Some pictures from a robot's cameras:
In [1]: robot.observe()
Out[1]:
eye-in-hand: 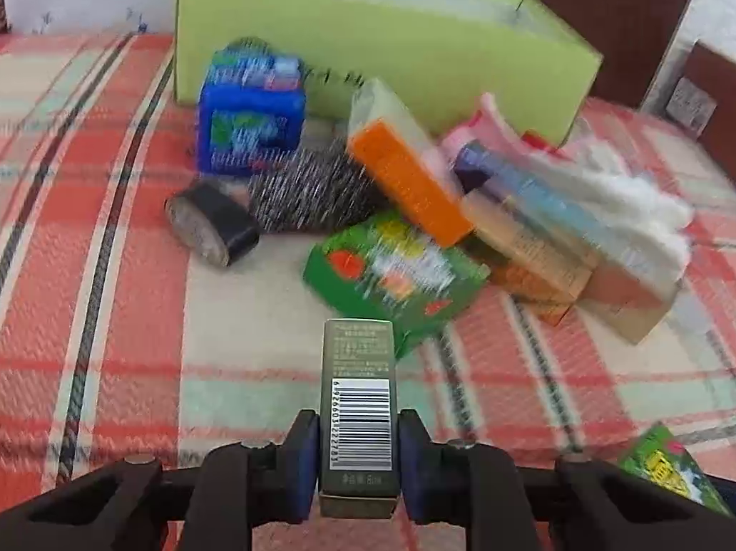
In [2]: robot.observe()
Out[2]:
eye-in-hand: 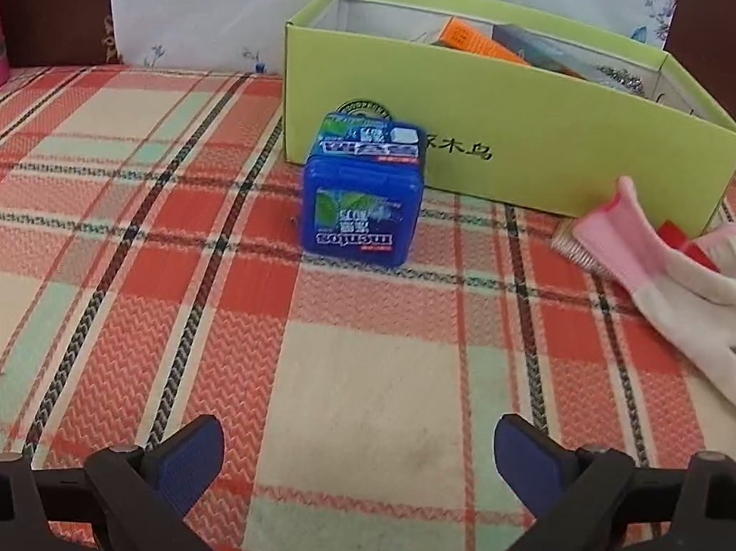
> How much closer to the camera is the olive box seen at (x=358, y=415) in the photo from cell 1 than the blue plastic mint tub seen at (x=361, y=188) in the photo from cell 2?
0.089 m.
